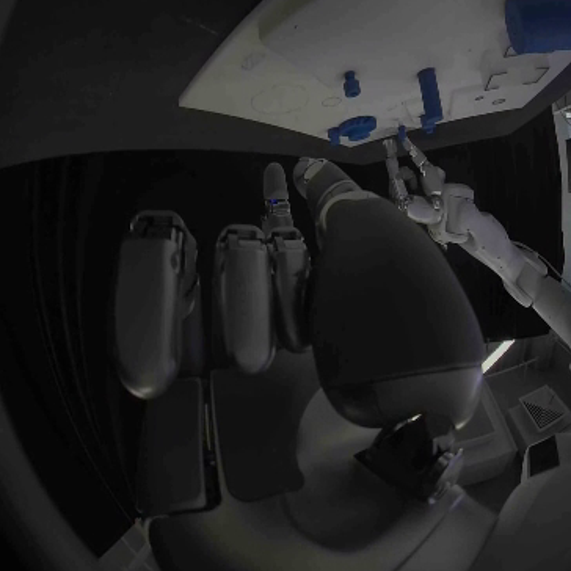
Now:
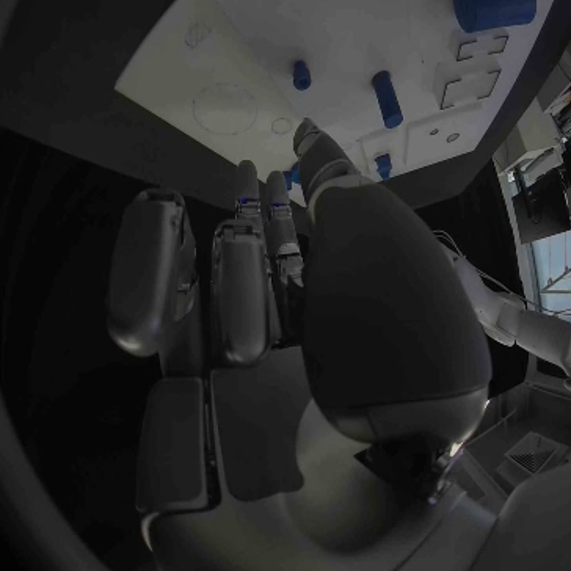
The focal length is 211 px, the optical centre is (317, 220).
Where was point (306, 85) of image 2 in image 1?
[356, 94]
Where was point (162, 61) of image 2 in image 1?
[220, 82]
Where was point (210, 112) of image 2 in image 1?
[267, 103]
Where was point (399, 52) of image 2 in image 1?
[444, 54]
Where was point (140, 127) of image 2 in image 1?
[202, 121]
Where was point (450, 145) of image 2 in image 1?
[497, 105]
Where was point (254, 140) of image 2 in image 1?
[307, 113]
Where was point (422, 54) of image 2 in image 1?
[469, 46]
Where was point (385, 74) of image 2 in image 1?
[429, 70]
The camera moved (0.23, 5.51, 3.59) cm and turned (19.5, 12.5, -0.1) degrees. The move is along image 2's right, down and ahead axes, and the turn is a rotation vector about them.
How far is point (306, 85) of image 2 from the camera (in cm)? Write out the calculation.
Match in image 1: (356, 94)
Lens distortion: too large to triangulate
Estimated depth ≈ 14.1 cm
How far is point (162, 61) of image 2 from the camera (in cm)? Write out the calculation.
Match in image 1: (220, 82)
Lens distortion: too large to triangulate
Estimated depth ≈ 11.5 cm
